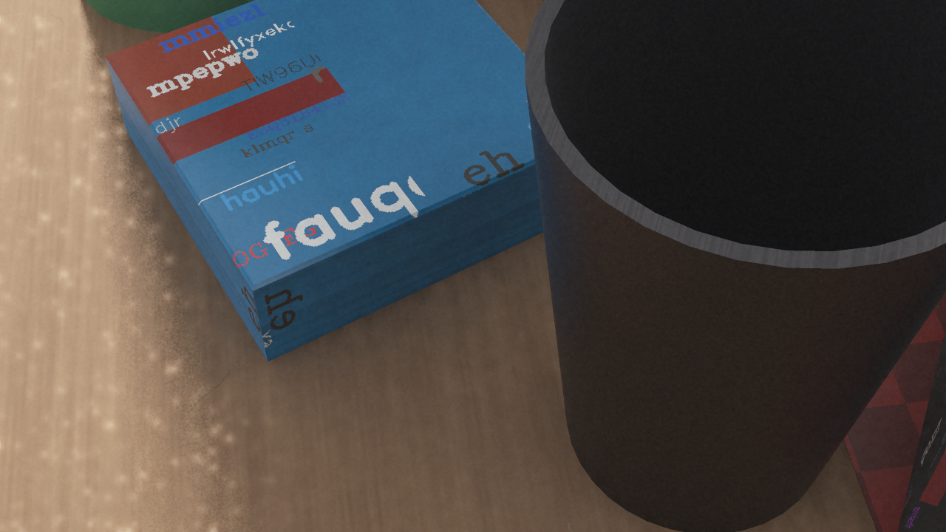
I need to know: is the spot at pixel <794, 156> over 4 inches from the camera? Answer: yes
What's the 3D distance the spot at pixel <399, 212> to the box @ <335, 151>? I need it in inches. Leave out the unit. Answer: 0.9
What's farther from the viewpoint: the box @ <335, 151> or the spot at pixel <584, 117>? Answer: box @ <335, 151>
need distance the spot at pixel <69, 389> to the spot at pixel <174, 433>
I need it in inches. Leave out the unit. Answer: 1.0
What is the depth value of the spot at pixel <174, 433>? I need it in inches. Leave out the unit. Answer: 11.0
Give the depth of the spot at pixel <661, 488> relative to the camera. I need it in inches. Leave out the unit. Answer: 9.9
What's the spatial distance between the spot at pixel <187, 72> and the spot at pixel <661, 488>? I need it in inches. Leave out the unit. Answer: 5.7
Could you estimate how far the spot at pixel <187, 72> is from the camera? I need it in inches. Leave out the unit. Answer: 12.1
